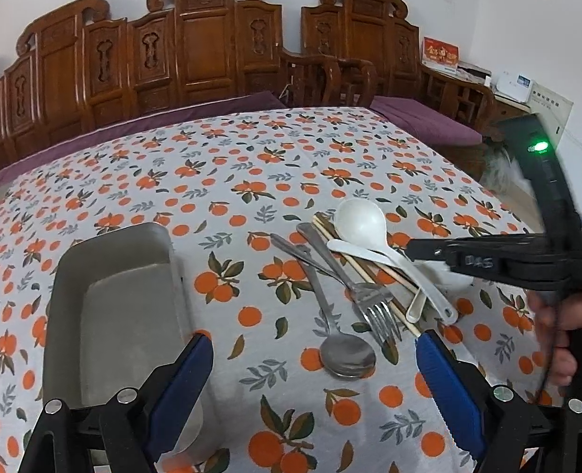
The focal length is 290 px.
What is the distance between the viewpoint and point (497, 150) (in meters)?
1.373

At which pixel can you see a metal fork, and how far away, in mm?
[374,308], 240 mm

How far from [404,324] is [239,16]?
1.378 m

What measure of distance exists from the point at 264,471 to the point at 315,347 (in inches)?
4.34

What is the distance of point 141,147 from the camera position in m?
0.530

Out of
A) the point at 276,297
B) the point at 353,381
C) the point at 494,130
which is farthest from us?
the point at 494,130

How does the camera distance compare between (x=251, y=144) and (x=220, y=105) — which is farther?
(x=220, y=105)

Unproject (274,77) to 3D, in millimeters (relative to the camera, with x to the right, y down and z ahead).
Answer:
(-88, -738, 1204)

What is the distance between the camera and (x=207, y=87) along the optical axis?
3.709 ft

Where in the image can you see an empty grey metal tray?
(75, 313)

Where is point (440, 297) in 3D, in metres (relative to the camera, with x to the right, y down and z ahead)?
(0.141, 0.056, 0.244)

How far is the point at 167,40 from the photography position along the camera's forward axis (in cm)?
97.9

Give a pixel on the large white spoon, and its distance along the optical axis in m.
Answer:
[363, 224], 0.317 m

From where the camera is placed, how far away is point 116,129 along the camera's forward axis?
967mm

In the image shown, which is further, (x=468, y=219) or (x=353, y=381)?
(x=468, y=219)

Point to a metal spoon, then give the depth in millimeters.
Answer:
(346, 356), 210 millimeters

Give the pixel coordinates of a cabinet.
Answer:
(507, 110)

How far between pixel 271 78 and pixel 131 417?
4.533ft

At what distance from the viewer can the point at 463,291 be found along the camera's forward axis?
0.270 m

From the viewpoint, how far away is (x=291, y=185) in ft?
1.343

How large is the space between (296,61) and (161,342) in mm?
1049

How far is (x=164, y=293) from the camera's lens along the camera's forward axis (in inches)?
10.20
